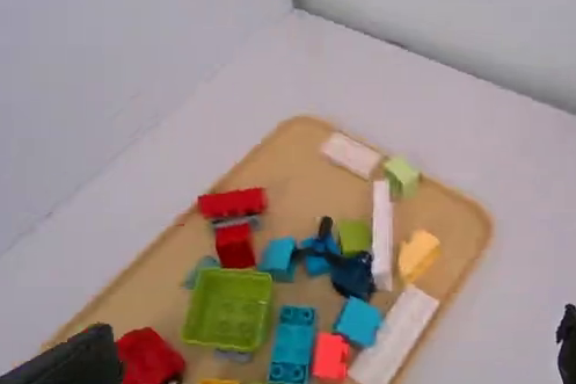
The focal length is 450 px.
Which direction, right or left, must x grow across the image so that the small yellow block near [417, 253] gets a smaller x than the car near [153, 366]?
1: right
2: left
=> 2
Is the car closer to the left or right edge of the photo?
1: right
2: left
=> 2
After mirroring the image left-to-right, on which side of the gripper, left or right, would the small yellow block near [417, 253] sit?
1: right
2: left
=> 2
